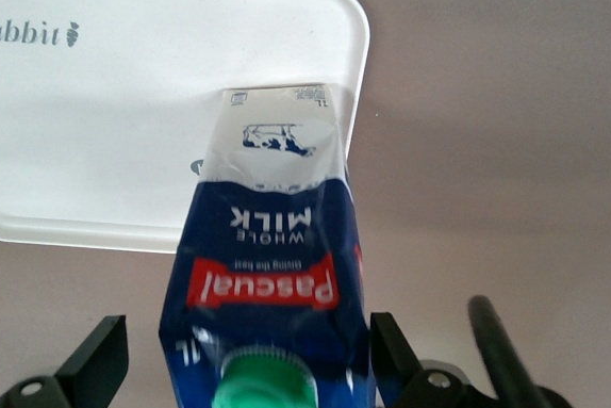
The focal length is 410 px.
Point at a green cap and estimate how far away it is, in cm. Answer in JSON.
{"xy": [263, 389], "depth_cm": 11.7}
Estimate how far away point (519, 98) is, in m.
0.29
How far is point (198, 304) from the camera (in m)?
0.13
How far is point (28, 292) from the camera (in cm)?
39.1
